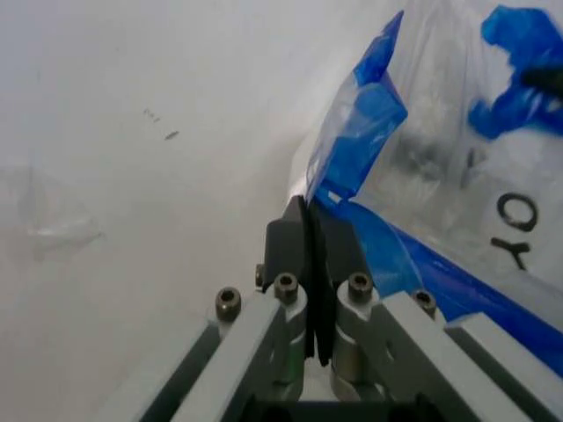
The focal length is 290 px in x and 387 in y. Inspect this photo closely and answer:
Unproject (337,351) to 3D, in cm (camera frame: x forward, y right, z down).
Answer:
(9.0, 1.8, 3.3)

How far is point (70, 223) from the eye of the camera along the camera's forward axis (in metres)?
0.255

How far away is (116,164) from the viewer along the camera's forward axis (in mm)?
248

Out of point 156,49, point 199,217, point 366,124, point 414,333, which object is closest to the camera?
point 414,333

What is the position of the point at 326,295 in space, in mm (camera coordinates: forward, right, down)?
(93, 15, 20)

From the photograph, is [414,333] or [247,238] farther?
[247,238]

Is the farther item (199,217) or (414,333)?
(199,217)

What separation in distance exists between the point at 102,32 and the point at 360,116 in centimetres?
20.0

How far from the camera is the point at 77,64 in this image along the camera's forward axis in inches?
8.49

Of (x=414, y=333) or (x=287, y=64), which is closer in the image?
(x=414, y=333)

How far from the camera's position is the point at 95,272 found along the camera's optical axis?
27.6 cm

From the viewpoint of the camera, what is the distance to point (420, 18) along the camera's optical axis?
10.45 inches

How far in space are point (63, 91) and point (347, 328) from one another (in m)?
0.250

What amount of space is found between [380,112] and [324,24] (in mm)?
151

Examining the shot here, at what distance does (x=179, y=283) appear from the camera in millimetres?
306

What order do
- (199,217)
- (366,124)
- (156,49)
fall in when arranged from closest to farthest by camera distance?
1. (366,124)
2. (156,49)
3. (199,217)

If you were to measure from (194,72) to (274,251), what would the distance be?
18.3 cm

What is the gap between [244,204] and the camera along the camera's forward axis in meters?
0.295

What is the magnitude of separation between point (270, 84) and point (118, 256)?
0.192m

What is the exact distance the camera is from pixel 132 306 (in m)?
0.300

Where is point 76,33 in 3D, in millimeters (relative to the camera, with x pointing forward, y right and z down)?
(209, -150, -100)

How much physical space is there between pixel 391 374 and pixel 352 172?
76 millimetres

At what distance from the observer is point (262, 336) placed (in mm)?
70
